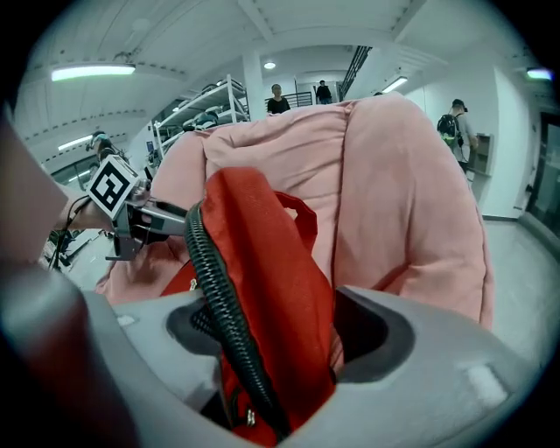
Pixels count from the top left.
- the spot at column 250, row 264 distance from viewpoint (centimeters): 8
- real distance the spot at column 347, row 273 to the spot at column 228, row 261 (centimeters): 17
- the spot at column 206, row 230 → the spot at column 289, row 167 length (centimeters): 21
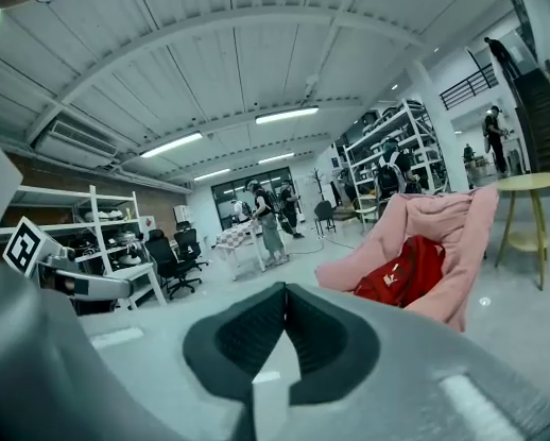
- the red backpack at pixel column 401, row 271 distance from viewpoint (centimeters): 59
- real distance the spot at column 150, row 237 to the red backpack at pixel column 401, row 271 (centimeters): 338
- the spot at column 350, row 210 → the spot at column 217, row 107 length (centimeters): 437
